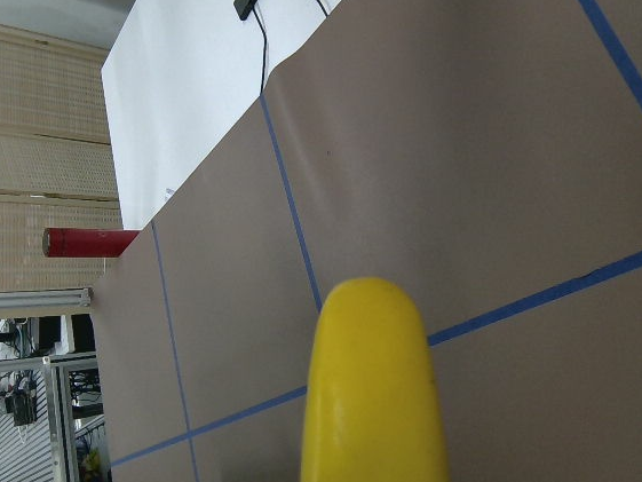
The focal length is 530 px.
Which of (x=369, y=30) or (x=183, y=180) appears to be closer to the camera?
(x=369, y=30)

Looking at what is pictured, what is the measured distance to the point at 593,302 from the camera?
40.1cm

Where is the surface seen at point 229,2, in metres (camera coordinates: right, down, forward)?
(-0.178, -0.463, 1.019)

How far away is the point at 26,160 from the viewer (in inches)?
75.33

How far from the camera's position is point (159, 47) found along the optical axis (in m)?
1.261

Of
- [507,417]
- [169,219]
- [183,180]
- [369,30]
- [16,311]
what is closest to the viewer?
[507,417]

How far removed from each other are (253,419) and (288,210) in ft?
0.991

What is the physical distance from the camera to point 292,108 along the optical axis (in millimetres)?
687

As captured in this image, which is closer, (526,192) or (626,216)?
(626,216)

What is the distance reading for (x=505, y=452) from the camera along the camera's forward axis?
1.497 ft

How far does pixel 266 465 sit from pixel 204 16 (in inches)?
34.42

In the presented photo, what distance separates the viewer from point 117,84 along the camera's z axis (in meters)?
1.471

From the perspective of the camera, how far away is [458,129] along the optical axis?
0.493 m

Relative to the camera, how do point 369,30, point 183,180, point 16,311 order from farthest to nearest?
1. point 16,311
2. point 183,180
3. point 369,30

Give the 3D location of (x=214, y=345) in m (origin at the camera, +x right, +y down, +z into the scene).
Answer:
(-0.167, 0.163, 0.833)

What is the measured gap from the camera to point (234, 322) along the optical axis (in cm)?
79.0

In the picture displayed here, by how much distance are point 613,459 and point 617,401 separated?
1.72 inches

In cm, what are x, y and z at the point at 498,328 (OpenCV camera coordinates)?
(15.5, 7.6, 46.2)

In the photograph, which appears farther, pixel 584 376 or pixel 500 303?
pixel 500 303

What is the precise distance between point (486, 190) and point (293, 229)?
283 millimetres

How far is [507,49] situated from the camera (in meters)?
0.456

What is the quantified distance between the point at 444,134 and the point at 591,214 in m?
0.158

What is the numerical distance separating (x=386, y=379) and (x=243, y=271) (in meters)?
0.637
